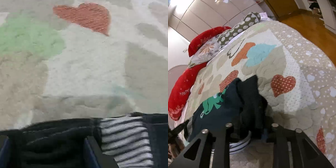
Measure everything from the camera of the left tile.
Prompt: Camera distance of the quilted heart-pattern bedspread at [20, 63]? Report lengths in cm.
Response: 17.1 centimeters.

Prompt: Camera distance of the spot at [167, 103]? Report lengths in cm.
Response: Depth: 18.7 centimeters.

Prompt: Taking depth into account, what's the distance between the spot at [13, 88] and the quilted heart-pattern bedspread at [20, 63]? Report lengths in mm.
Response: That's roughly 33 millimeters.

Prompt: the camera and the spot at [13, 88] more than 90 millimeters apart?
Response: Yes

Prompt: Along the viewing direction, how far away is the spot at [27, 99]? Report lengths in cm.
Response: It's about 14.8 centimeters away.

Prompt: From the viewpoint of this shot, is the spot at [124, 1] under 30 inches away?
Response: Yes

